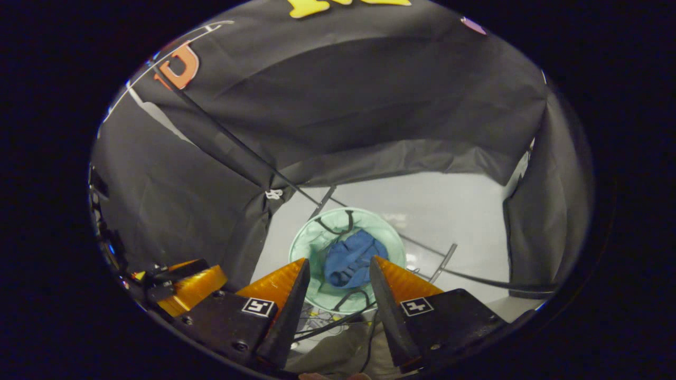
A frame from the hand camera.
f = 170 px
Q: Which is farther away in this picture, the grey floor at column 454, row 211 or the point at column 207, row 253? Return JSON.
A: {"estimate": "point at column 207, row 253"}
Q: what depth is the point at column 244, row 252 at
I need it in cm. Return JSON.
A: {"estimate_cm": 105.4}
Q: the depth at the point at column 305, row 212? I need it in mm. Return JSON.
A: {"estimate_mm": 1022}
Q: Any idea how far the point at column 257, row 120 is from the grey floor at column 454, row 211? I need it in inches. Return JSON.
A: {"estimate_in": 38.3}
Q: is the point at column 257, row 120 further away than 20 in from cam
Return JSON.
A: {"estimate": true}
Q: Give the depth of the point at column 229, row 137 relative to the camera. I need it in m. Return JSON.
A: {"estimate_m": 0.449}
